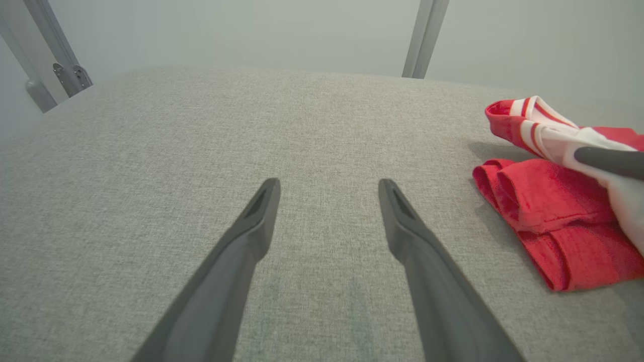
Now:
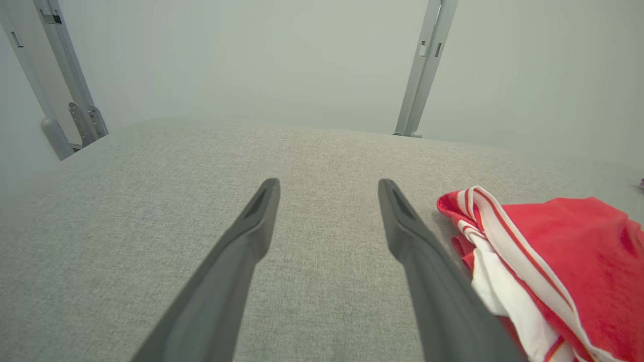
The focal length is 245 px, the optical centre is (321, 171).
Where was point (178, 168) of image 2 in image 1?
[164, 111]
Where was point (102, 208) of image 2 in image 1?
[84, 153]
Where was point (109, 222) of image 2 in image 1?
[92, 166]
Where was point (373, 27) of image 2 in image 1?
out of view
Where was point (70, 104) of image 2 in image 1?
[54, 65]
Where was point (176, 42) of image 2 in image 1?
out of view
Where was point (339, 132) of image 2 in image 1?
[341, 72]
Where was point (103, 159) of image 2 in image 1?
[84, 106]
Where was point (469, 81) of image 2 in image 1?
[483, 18]
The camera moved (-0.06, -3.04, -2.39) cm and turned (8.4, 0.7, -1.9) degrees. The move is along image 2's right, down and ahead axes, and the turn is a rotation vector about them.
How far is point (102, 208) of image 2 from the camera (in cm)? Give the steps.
In image 1: (84, 153)
Lens distortion: too large to triangulate
Estimated depth ~ 24.1 cm
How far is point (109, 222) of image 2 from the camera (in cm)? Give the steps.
In image 1: (92, 166)
Lens distortion: too large to triangulate
Estimated depth ~ 22.7 cm
